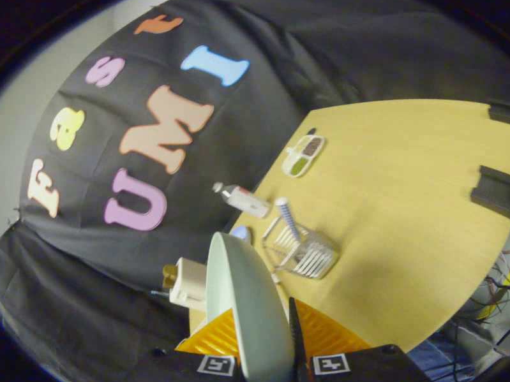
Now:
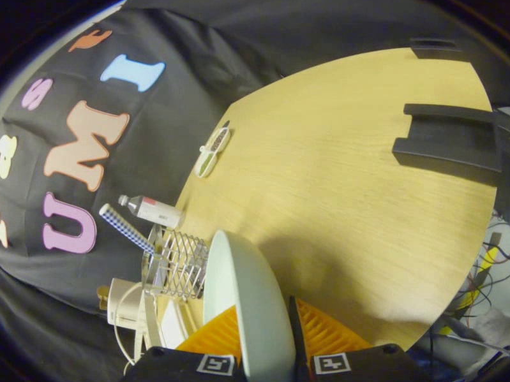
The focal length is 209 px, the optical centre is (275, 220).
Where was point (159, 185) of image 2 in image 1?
[236, 175]
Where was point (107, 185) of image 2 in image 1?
[185, 169]
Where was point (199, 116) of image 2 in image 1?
[281, 117]
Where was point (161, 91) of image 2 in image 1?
[244, 88]
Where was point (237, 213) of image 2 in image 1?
[344, 213]
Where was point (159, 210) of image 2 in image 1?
[252, 200]
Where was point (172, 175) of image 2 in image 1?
[249, 167]
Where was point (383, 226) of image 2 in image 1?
[449, 233]
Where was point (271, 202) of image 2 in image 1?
[376, 209]
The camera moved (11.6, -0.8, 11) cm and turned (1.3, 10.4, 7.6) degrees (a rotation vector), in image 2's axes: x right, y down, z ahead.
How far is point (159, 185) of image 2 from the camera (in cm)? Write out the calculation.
Match in image 1: (236, 175)
Lens distortion: too large to triangulate
Estimated depth ≈ 77.8 cm
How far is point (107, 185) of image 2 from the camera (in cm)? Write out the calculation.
Match in image 1: (185, 169)
Lens distortion: too large to triangulate
Estimated depth ≈ 64.9 cm
